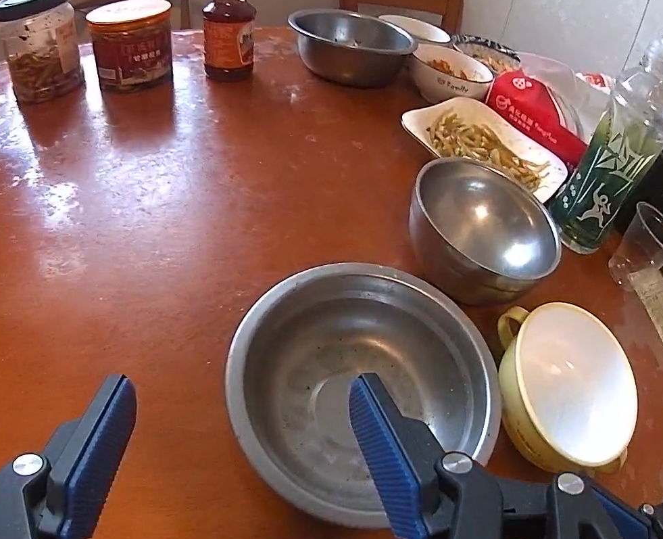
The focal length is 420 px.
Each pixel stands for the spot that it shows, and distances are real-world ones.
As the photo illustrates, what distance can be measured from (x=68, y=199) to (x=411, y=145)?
340mm

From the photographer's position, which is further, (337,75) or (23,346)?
(337,75)

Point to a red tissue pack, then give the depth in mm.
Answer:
(531, 105), 415 mm

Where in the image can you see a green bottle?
[619,159]

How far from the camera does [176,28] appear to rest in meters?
1.03

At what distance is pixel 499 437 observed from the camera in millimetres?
239

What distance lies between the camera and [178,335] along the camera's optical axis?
0.24 meters

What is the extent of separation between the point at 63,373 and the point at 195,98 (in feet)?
1.09

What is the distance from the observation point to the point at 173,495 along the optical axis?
7.17 inches

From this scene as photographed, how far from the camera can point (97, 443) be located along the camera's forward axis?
0.252 ft

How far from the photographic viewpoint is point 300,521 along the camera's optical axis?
0.620 feet

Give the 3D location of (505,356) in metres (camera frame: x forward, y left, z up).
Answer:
(0.242, -0.112, -0.053)

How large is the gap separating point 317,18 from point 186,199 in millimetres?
359

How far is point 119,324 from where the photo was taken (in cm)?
23.6

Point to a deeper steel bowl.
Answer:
(484, 227)

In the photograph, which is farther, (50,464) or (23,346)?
(23,346)

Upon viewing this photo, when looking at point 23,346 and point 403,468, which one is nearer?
point 403,468

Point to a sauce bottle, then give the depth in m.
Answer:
(228, 24), 0.394 m

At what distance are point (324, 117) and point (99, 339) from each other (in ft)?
1.05

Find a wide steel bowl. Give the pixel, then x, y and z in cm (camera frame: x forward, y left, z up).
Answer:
[307, 387], at (23.7, 1.3, -6.9)

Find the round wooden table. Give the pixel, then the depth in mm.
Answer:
[48, 241], 263 mm

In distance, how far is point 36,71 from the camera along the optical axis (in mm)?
353

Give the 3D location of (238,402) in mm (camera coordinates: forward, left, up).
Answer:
(181, 41, -62)
